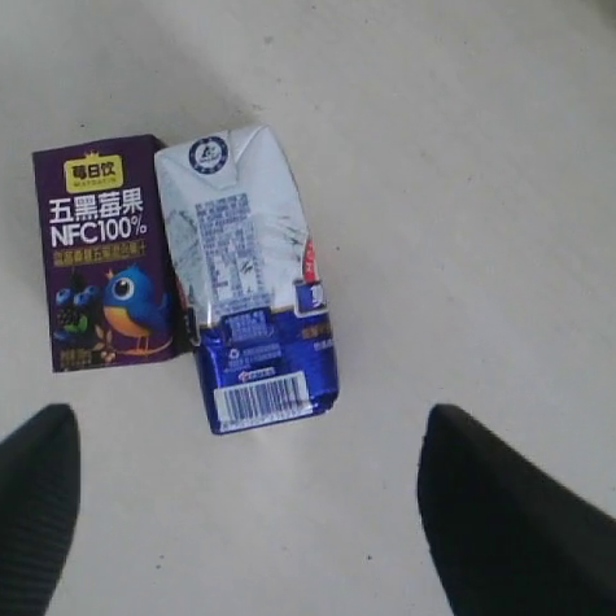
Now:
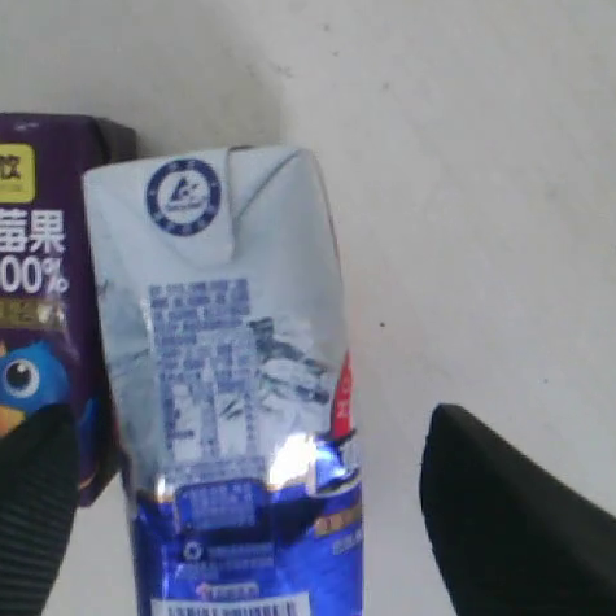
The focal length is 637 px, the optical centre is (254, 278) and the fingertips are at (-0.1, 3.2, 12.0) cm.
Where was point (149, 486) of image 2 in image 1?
[206, 320]
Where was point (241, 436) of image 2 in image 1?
[254, 282]
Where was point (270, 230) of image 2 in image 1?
[255, 165]
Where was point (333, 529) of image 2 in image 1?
[313, 335]
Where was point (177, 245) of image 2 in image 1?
[207, 179]
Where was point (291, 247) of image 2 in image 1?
[268, 173]
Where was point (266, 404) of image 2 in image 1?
[265, 261]
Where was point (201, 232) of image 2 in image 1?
[219, 170]
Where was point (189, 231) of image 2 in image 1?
[213, 171]
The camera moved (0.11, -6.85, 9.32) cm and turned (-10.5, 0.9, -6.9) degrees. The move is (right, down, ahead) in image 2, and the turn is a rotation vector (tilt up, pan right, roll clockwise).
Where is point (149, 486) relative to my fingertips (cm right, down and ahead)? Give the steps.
Match in image 1: (206, 320)
Lens distortion: small
Corrected for the turn = (206, 320) rotated by (10.5, -0.9, 6.9) degrees = (198, 196)
Parallax in y = 196 - 486 = -290 px
Pixels from centre = 196 - 278 = -82 px
Depth = (focal length * move down - pixels from centre * move ahead) / parallax = (637 * (-6.85) - (-82) * 9.32) / (-290) = (-4363.45 - (-764.24)) / (-290) = -3599.21 / (-290) = 12.4 cm
Right of the camera = (x - centre x) * depth / focal length = (149 - 254) * 12.4 / 637 = -2.0 cm
Down from the camera = (y - centre y) * depth / focal length = (486 - 278) * 12.4 / 637 = 4.0 cm
From the fingertips = (right, down, depth) - fingertips = (-2.0, 4.0, 12.4) - (-0.1, 3.2, 12.0) = (-1.9, 0.8, 0.4) cm
If I closed now, would that point be between the fingertips? yes
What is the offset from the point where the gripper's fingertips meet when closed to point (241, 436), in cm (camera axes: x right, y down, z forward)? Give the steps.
Match in image 1: (254, 282)
Lens distortion: small
Corrected for the turn = (254, 282) rotated by (10.5, -0.9, 6.9) degrees = (251, 164)
Parallax in y = 164 - 436 = -272 px
Pixels from centre = 164 - 278 = -114 px
Depth = (focal length * move down - pixels from centre * move ahead) / parallax = (637 * (-6.85) - (-114) * 9.32) / (-272) = (-4363.45 - (-1062.48)) / (-272) = -3300.97 / (-272) = 12.1 cm
Right of the camera = (x - centre x) * depth / focal length = (241 - 254) * 12.1 / 637 = -0.2 cm
Down from the camera = (y - centre y) * depth / focal length = (436 - 278) * 12.1 / 637 = 3.0 cm
From the fingertips = (right, down, depth) - fingertips = (-0.2, 3.0, 12.1) - (-0.1, 3.2, 12.0) = (-0.1, -0.2, 0.1) cm
If I closed now, would that point be between the fingertips? yes
